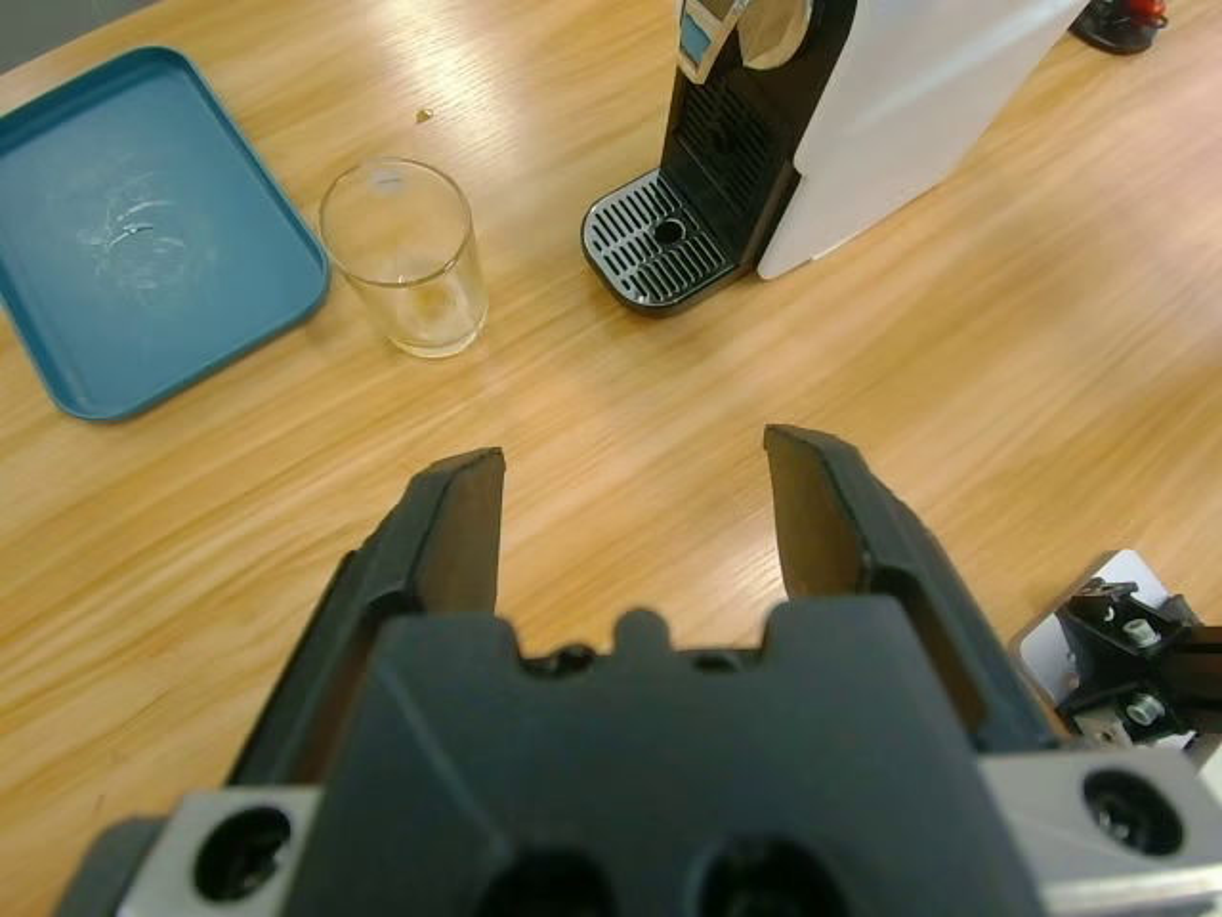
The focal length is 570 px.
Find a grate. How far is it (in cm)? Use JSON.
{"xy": [646, 239], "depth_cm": 35.2}
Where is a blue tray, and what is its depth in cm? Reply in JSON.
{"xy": [159, 256], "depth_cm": 34.3}
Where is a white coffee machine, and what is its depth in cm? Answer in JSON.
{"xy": [821, 113], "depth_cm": 24.0}
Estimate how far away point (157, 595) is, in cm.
30.3
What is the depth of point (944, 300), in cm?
38.9
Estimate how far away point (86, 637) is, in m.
0.295
